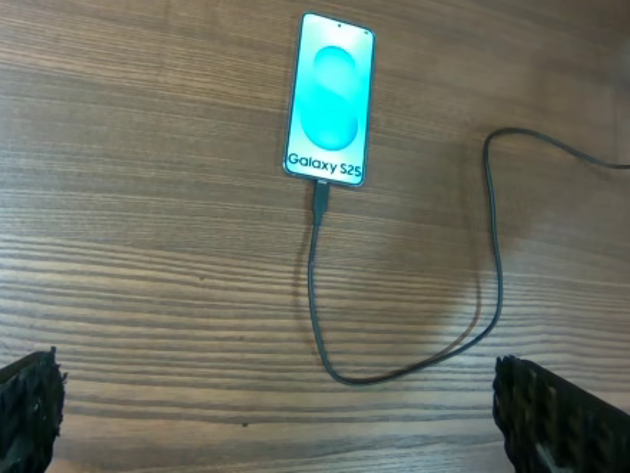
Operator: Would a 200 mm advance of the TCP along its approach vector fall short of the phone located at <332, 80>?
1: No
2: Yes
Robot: 2
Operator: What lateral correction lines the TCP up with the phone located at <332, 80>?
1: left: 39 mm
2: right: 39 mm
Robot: 2
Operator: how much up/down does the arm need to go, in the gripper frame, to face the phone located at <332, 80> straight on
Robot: Up: 2 mm
